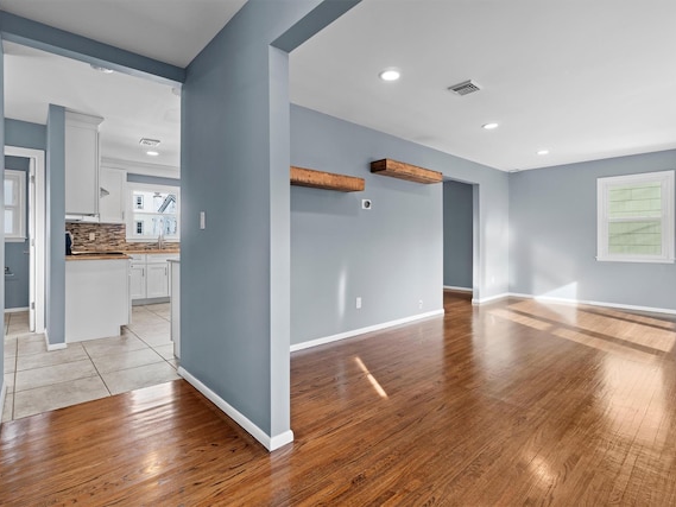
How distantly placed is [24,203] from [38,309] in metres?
2.36

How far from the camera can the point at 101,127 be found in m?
4.46

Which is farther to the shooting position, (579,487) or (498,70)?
(498,70)

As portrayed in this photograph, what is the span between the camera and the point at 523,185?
705 cm

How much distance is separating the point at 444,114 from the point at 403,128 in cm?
60

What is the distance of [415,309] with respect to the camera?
513 centimetres

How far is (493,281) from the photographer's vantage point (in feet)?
22.4

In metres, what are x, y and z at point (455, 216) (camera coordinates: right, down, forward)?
(2.53, -0.79, 7.96)

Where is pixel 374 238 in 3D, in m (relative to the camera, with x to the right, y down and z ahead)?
(0.45, -0.19, 4.52)

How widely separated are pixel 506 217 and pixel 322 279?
479 centimetres

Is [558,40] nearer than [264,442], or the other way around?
[264,442]

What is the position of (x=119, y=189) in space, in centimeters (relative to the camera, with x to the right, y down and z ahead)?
(-372, -109, 629)

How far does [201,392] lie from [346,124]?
3088 millimetres

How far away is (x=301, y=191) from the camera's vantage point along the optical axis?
376 cm

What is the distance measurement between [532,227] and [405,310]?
3.59 meters

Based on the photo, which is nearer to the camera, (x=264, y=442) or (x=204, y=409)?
(x=264, y=442)

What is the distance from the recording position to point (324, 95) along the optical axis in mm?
3486

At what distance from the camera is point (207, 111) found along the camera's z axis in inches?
104

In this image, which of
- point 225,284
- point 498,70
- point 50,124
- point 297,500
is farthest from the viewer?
point 50,124

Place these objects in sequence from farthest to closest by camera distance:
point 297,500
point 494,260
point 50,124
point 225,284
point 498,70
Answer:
1. point 494,260
2. point 50,124
3. point 498,70
4. point 225,284
5. point 297,500

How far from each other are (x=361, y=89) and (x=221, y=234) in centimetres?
190

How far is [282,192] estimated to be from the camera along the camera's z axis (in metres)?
2.04

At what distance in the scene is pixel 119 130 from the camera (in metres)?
4.57
